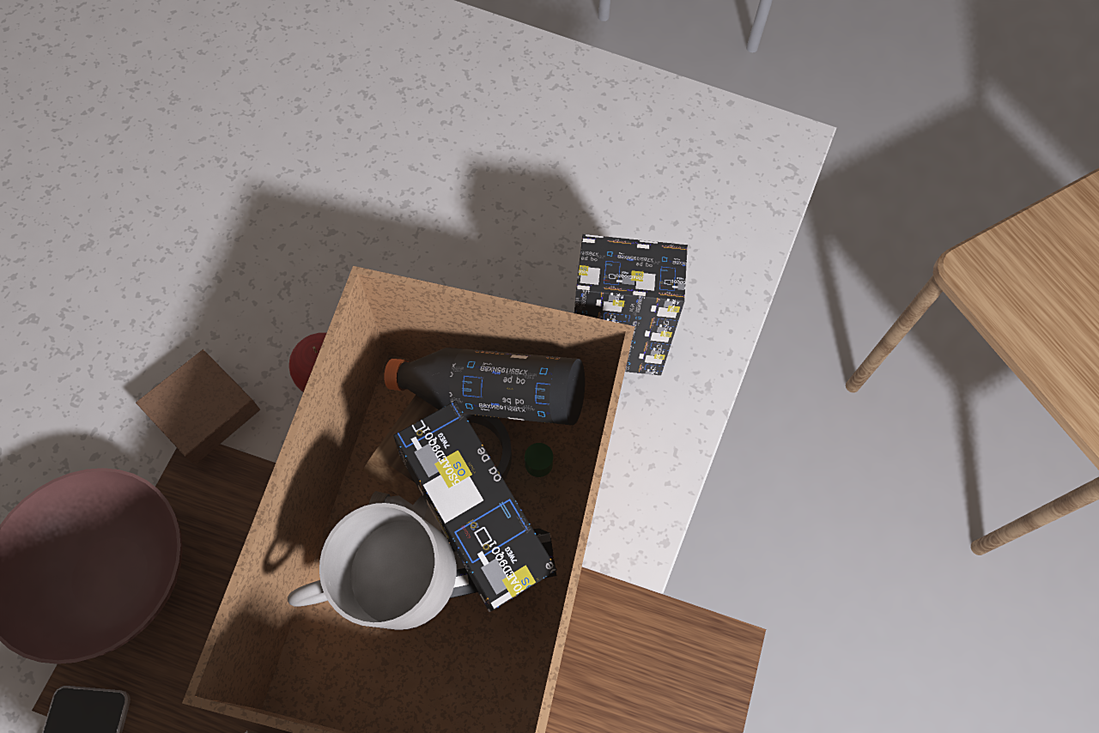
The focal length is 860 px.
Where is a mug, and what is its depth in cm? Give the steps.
Location: (383, 569)
Edges: (322, 549), (454, 586)
Apparent size = sqrt((454 - 322)^2 + (586 - 549)^2) = 137 px
True size: about 10.7 cm
Depth = focal length * true size / apparent size = 860 * 10.7 / 137 = 67.2 cm
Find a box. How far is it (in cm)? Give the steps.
Location: (198, 407)
Edges: (164, 434), (231, 377)
Apparent size = sqrt((231 - 164)^2 + (434 - 377)^2) = 88 px
True size: about 8.4 cm
Depth = focal length * true size / apparent size = 860 * 8.4 / 88 = 82.1 cm
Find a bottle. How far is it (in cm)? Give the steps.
Location: (494, 384)
Edges: (384, 372), (584, 393)
Apparent size = sqrt((584 - 384)^2 + (393 - 372)^2) = 201 px
True size: about 19.2 cm
Depth = focal length * true size / apparent size = 860 * 19.2 / 201 = 82.1 cm
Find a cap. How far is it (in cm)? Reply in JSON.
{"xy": [538, 459], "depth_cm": 85.4}
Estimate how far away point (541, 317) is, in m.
0.768
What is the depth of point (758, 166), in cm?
104.4
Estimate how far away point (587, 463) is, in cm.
87.8
